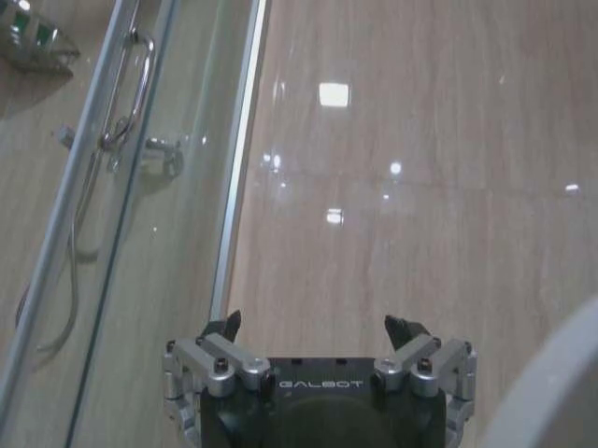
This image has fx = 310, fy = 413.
(1) Of the two, the surface at (118, 82) and the surface at (583, 25), which is closest to the camera? Answer in JSON.
Solution: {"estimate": "surface at (118, 82)"}
(2) Of the two, the surface at (404, 243) and the surface at (277, 96), which is closest to the camera? Answer in JSON.
Solution: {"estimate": "surface at (404, 243)"}
(3) Find the distance between the surface at (339, 112) and the camera. [meters] Answer in JSON.
Solution: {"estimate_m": 0.965}
(4) More than 1.3 m between the camera and the surface at (321, 279)? Answer in JSON.
Solution: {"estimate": false}
(5) How far off is the surface at (208, 286) from whoever took this picture in meters? Answer in JSON.
Solution: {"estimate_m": 0.874}
(6) dist the surface at (404, 243) to the surface at (277, 96) in meters? Answer in JSON.
Solution: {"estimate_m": 0.537}
